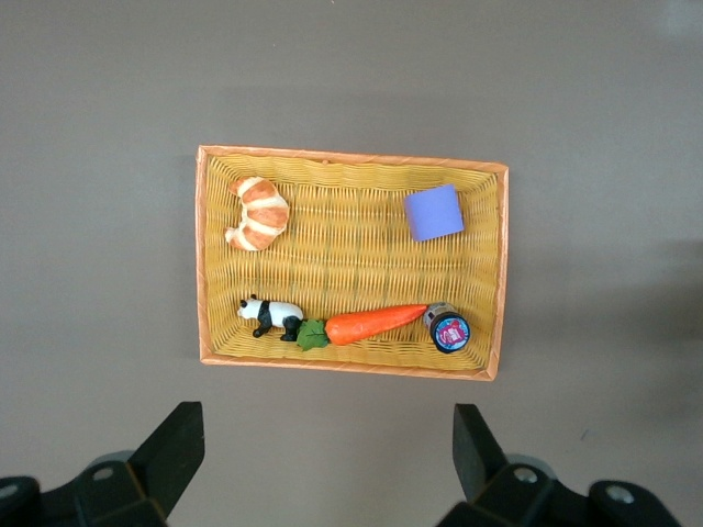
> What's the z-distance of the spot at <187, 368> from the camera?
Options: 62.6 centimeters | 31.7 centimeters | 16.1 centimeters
62.6 centimeters
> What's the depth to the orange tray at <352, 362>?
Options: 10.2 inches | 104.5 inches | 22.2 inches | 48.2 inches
22.2 inches
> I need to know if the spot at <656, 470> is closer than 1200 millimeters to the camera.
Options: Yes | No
Yes
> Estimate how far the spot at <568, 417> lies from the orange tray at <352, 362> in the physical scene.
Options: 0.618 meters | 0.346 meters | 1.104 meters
0.346 meters
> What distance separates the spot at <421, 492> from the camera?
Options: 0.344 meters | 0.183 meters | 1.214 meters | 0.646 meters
0.646 meters
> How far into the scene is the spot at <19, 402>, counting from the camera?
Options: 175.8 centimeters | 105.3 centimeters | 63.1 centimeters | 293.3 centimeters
63.1 centimeters
